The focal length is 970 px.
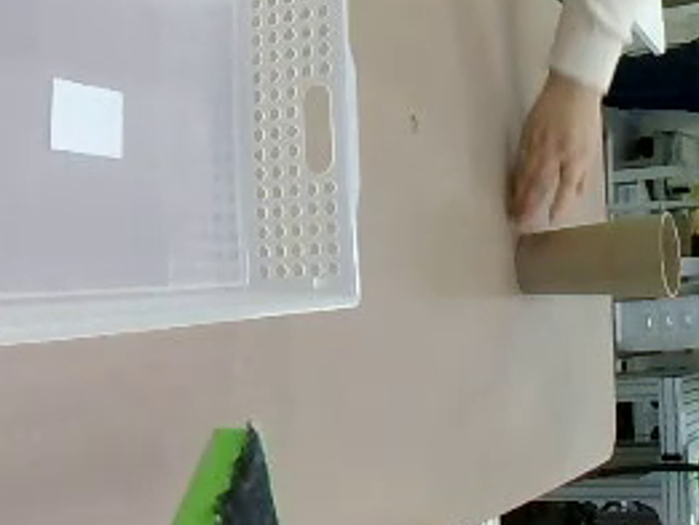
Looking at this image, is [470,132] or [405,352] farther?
[470,132]

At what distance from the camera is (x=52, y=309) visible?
0.439 metres

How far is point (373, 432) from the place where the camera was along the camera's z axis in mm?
724

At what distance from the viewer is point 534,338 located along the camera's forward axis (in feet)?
3.342

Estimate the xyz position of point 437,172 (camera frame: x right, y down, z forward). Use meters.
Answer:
(0.077, -0.078, 0.843)

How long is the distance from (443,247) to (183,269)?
342mm

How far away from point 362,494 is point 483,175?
1.188 feet

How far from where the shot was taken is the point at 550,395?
3.450 feet

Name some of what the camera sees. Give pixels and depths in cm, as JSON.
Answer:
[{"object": "basket", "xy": [113, 103], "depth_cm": 50.5}]

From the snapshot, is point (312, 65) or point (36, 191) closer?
point (36, 191)

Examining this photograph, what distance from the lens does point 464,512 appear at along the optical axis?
851 millimetres

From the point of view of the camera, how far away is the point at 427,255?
0.815 m

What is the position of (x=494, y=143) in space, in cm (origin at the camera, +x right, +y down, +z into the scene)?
(14.3, -11.8, 95.0)

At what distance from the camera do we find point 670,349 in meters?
3.239

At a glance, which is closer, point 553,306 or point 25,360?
point 25,360

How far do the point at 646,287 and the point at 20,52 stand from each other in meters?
0.677

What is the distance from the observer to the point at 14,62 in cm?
44.6

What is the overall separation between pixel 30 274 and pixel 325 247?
0.182 m
